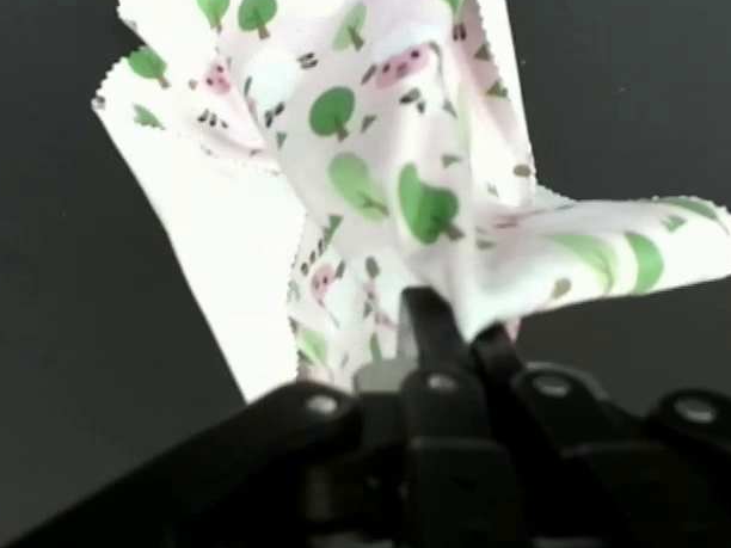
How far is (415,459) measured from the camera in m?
0.104

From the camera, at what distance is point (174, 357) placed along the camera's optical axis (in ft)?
1.036

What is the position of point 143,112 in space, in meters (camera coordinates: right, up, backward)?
(-0.065, 0.047, -0.252)

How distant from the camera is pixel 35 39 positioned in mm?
268

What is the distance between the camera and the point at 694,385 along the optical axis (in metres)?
0.349

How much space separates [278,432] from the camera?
114 mm

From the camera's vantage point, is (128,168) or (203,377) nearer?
(128,168)

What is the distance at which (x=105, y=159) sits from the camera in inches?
11.23

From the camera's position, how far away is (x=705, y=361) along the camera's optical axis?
346 mm

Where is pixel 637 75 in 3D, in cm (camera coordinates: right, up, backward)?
(9.0, 6.6, -30.0)

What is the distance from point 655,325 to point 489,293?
20.8cm

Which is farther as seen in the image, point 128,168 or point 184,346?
point 184,346

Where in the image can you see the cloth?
(345, 78)

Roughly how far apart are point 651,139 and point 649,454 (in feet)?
0.728

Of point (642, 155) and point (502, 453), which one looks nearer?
point (502, 453)

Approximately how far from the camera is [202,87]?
24.1 cm

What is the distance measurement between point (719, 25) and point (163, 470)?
0.260m

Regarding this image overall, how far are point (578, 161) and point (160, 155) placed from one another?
0.145 metres
